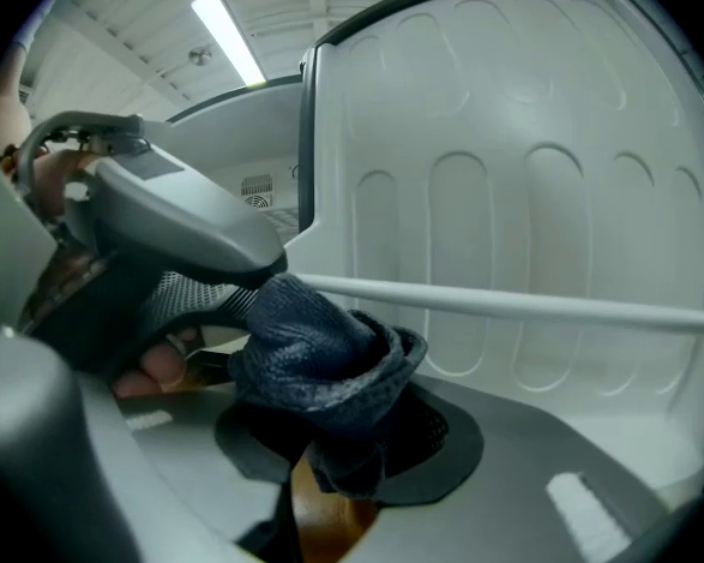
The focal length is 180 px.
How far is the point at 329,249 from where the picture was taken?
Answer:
Roughly 14.3cm.
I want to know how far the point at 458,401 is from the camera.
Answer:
Depth: 6.0cm.
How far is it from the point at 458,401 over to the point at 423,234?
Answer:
Best guess: 9.8cm.
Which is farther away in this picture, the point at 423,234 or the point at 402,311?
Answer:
the point at 402,311
